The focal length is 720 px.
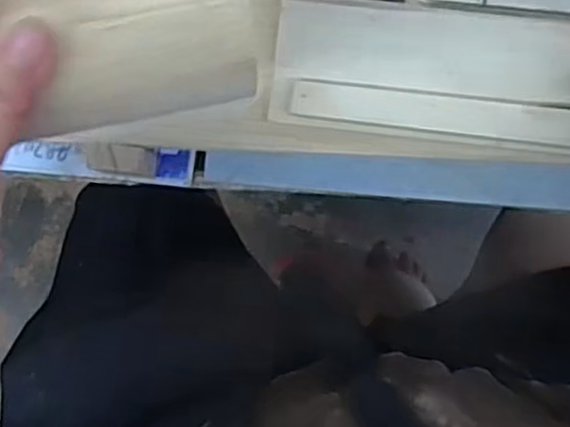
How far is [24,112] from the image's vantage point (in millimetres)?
207

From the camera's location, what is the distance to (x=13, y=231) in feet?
3.470

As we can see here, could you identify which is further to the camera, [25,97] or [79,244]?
[79,244]

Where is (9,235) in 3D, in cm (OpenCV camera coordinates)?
(-41.9, 3.4, 105.5)

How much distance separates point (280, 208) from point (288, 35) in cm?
71.6

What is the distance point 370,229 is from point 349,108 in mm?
747

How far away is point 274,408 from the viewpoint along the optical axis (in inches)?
13.85

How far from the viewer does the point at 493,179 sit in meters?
0.359

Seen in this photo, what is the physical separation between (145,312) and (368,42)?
0.760 feet

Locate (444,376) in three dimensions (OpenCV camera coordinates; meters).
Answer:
(0.081, 0.084, 0.386)

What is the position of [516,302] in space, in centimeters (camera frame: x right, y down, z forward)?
(14.5, 5.6, 47.8)

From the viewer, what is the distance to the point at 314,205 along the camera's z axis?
40.59 inches

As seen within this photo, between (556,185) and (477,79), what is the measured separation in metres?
0.064

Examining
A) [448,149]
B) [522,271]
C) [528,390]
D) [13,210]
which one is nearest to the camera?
[448,149]

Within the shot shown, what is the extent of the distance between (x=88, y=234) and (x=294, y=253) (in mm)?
550

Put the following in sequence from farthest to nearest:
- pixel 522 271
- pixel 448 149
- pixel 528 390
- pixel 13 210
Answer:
1. pixel 13 210
2. pixel 522 271
3. pixel 528 390
4. pixel 448 149

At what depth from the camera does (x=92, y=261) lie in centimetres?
50.8

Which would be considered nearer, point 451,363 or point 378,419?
point 378,419

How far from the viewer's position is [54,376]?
0.472 metres

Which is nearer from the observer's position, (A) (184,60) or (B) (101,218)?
(A) (184,60)

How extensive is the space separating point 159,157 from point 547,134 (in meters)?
0.178

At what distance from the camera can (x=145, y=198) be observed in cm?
49.2

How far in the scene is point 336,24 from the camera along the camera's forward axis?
13.15 inches
